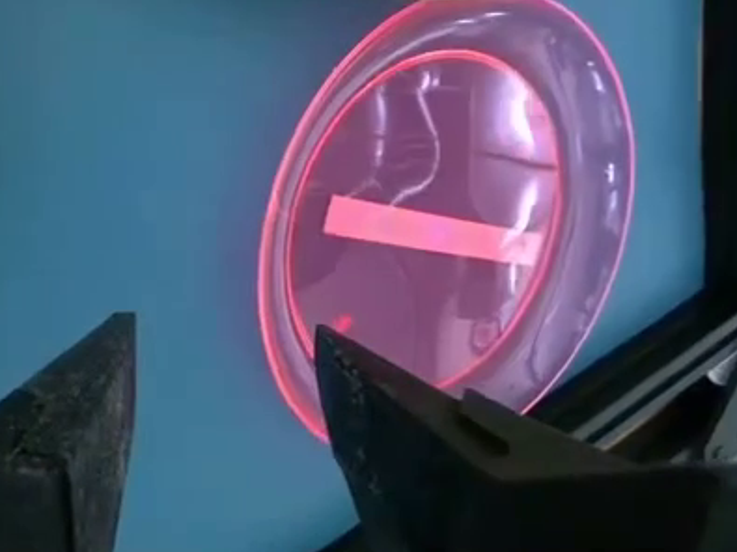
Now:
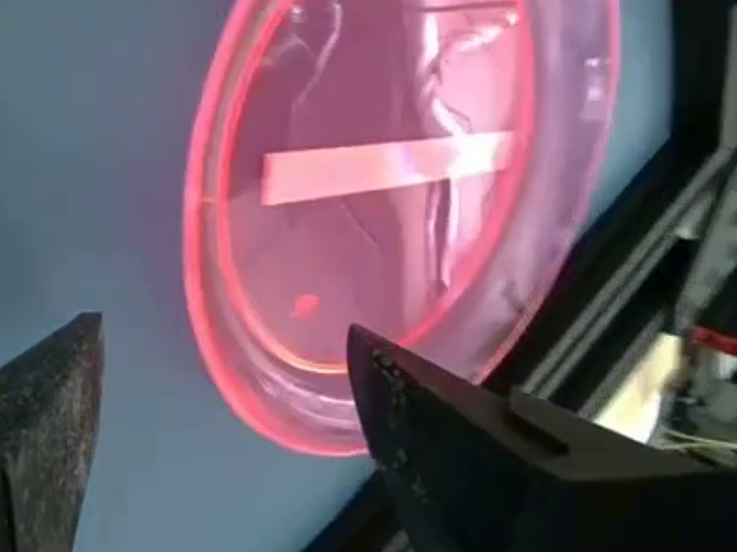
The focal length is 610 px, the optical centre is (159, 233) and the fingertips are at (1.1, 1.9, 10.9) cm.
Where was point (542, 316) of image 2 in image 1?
[559, 400]
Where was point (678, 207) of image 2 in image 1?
[706, 346]
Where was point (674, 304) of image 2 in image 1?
[703, 447]
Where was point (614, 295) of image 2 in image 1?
[635, 409]
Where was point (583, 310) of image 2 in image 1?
[601, 412]
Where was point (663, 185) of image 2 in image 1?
[694, 325]
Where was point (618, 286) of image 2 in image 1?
[639, 401]
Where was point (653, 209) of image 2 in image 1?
[682, 343]
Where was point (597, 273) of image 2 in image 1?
[622, 382]
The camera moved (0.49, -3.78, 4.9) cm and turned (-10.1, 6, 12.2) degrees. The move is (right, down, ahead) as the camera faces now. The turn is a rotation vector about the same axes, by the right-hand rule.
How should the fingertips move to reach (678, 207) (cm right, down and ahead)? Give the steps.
In image 1: (706, 346)
Lens distortion: small
Without the rotation = (706, 346) rotated by (10.1, -6, -12.2) degrees = (600, 132)
Parallax in x = 600 - 678 = -78 px
Pixels from centre = 600 - 159 = 441 px
Depth = (focal length * move right - pixels from centre * move ahead) / parallax = (610 * 0.49 - 441 * 4.9) / (-78) = (298.9 - 2160.9) / (-78) = -1862 / (-78) = 23.9 cm
Right of the camera ≈ 20.7 cm
Down from the camera ≈ -1.0 cm
Offset = (right, down, depth) - fingertips = (20.7, -1.0, 23.9) - (1.1, 1.9, 10.9) = (19.6, -2.9, 13.0) cm
Between the fingers? no
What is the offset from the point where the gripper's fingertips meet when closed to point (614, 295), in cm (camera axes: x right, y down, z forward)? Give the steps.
In image 1: (635, 409)
Lens distortion: small
Without the rotation = (635, 409) rotated by (10.1, -6, -12.2) degrees = (545, 202)
Parallax in y = 202 - 295 = -93 px
Pixels from centre = 202 - 233 = -31 px
Depth = (focal length * move down - pixels from centre * move ahead) / parallax = (610 * (-3.78) - (-31) * 4.9) / (-93) = (-2305.8 - (-151.9)) / (-93) = -2153.9 / (-93) = 23.2 cm
Right of the camera ≈ 17.6 cm
Down from the camera ≈ 2.4 cm
Offset = (right, down, depth) - fingertips = (17.6, 2.4, 23.2) - (1.1, 1.9, 10.9) = (16.5, 0.5, 12.3) cm
Between the fingers? no
